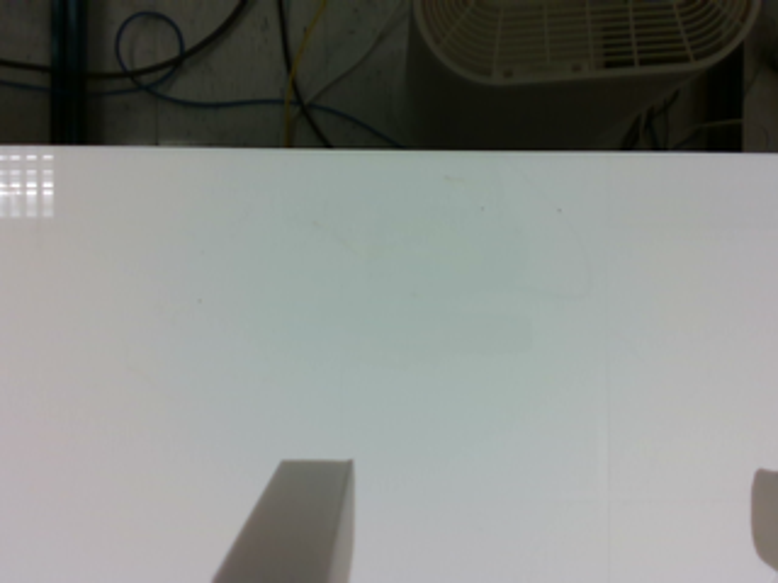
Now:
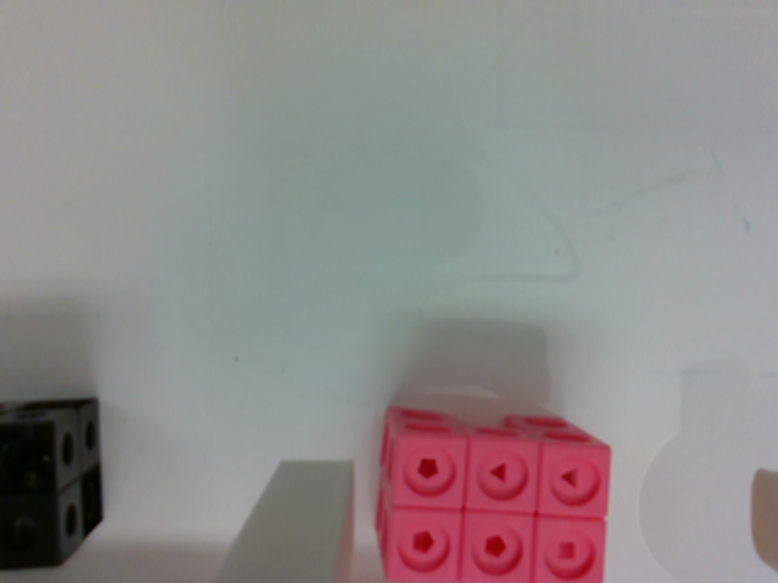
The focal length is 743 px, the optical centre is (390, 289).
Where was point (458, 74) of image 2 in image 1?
[745, 554]
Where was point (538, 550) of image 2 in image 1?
out of view
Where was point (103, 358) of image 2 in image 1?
out of view
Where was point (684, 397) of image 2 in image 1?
out of view
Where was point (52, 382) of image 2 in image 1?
out of view
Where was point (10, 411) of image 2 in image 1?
out of view
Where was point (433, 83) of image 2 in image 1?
[729, 561]
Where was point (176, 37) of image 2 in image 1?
[565, 538]
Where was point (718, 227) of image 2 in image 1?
out of view
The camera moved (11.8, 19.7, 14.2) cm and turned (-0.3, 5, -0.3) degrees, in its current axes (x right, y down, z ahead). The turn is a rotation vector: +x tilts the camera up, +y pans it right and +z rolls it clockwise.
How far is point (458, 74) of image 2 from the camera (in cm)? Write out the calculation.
Same point in image 1: (745, 554)
Lens distortion: small
With the camera's turn undone = (745, 554) rotated by (0.3, -5, 0.3) degrees = (666, 542)
Shift in y = 542 - 74 = 468 px
Pixels from centre = 542 - 289 = 253 px
Depth = (focal length · move down - pixels from centre · move ahead) / shift = (743 · 19.7 - 253 · 14.2) / 468 = (14637.1 - 3592.6) / 468 = 11044.5 / 468 = 23.6 cm
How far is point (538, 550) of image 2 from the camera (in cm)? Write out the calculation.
Same point in image 1: out of view, so can't triangulate
Estimated depth ≈ 20.2 cm
